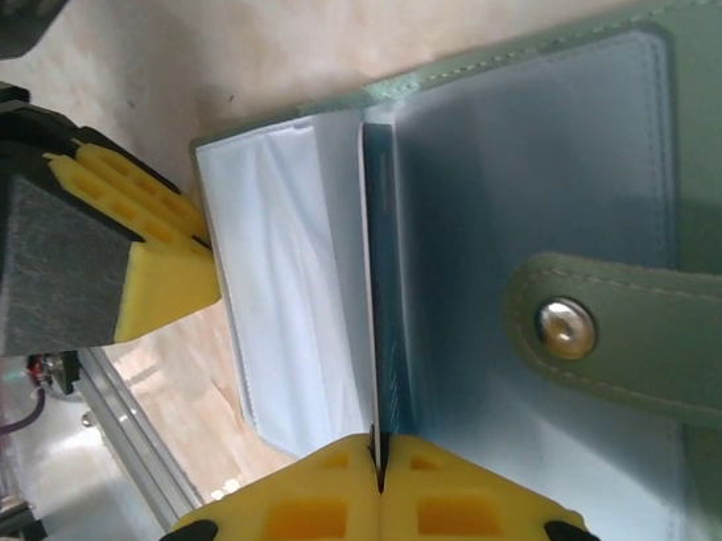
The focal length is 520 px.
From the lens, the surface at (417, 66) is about 111 mm away.
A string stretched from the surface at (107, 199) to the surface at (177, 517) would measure 224 mm.
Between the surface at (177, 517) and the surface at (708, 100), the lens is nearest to the surface at (708, 100).
